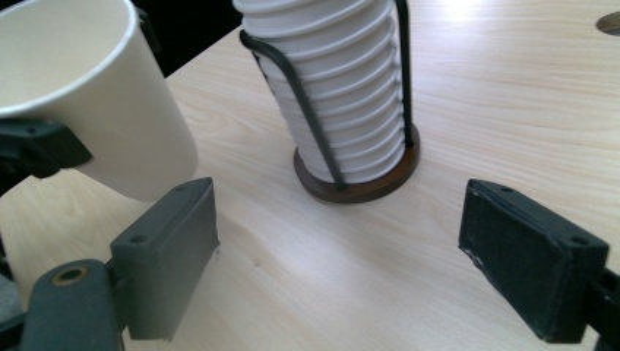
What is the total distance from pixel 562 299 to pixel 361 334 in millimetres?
135

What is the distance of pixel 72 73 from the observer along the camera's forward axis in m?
0.194

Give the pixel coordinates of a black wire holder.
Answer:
(315, 122)

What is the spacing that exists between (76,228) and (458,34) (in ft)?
1.526

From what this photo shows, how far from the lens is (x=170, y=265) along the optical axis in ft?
0.229

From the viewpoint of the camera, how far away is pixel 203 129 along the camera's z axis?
38.5 centimetres

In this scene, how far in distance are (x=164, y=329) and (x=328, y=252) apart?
0.161 metres

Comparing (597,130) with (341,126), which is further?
(597,130)

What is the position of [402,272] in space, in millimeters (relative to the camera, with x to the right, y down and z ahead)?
(58, 61, 198)

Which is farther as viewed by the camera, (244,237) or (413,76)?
(413,76)

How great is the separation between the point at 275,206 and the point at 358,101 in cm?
11.8

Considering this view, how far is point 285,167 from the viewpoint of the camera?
0.967 feet

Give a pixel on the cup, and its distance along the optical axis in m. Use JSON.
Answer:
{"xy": [89, 88], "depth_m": 0.139}

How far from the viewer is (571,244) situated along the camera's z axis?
2.46 inches

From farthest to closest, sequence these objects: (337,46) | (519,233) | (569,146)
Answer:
(569,146) > (337,46) > (519,233)

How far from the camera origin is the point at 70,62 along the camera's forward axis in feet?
0.631

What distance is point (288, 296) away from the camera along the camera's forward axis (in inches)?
8.25

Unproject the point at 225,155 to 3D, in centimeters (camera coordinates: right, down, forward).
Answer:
(-8.8, -2.0, 33.5)

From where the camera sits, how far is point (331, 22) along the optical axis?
155 millimetres
